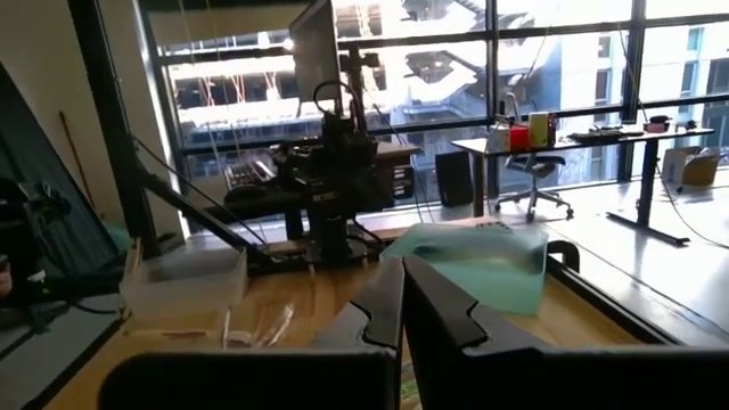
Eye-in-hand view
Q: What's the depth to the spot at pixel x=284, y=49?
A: The camera is 128.3 in from the spot at pixel x=284, y=49.
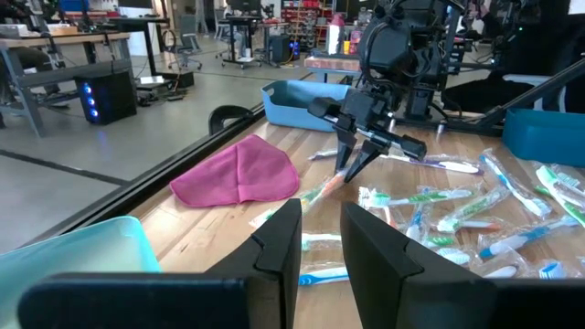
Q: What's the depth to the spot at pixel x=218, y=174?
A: The camera is 17.9 in from the spot at pixel x=218, y=174.
